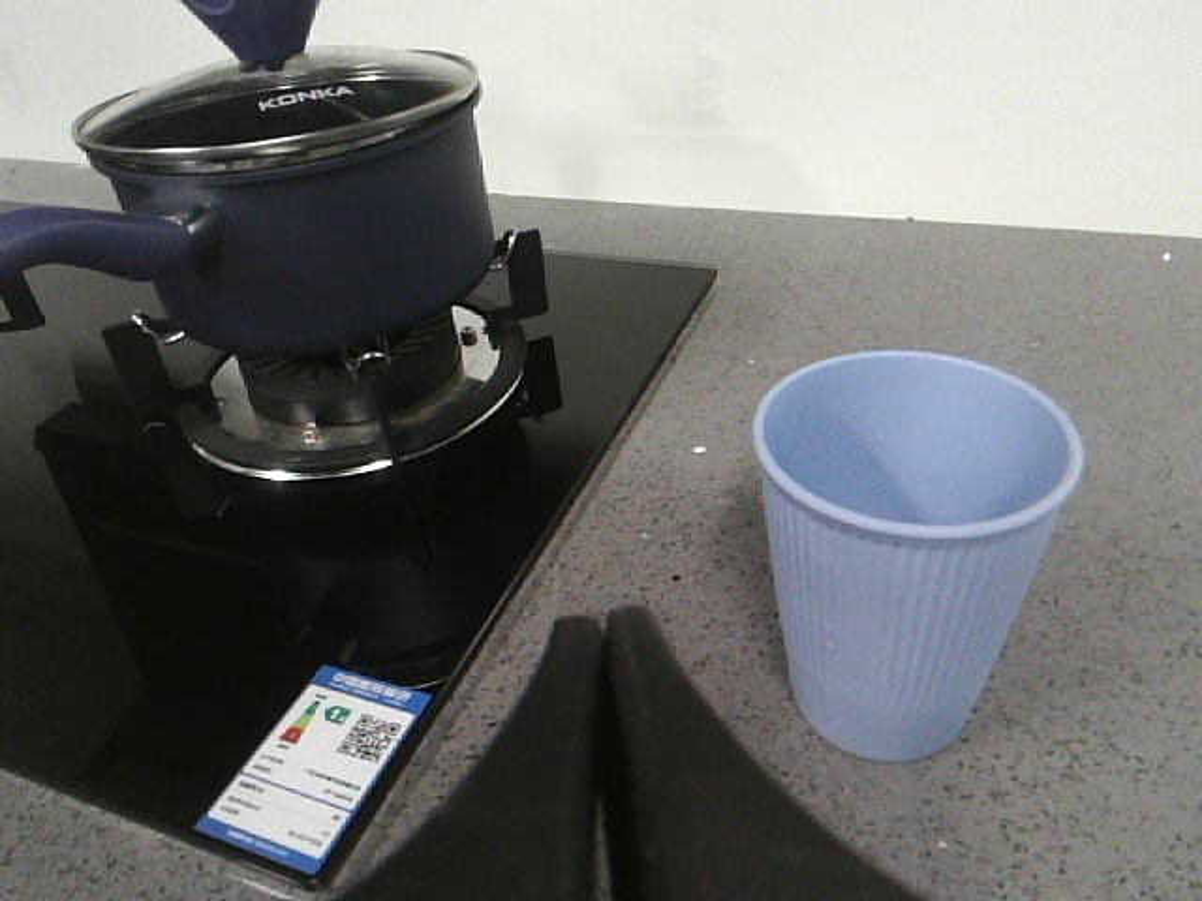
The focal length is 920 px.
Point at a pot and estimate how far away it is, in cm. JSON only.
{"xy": [303, 196], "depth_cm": 35.4}
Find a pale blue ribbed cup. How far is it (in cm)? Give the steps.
Location: (924, 470)
Endpoints: (798, 703), (958, 359)
Size in the image = sqrt((958 - 798)^2 + (703 - 359)^2) = 379 px
Actual size ≈ 11.7 cm
Depth = focal length * actual size / size in the image = 920 * 11.7 / 379 = 28.4 cm
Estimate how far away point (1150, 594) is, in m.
0.33
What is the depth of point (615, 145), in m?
0.65
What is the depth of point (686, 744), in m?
0.08
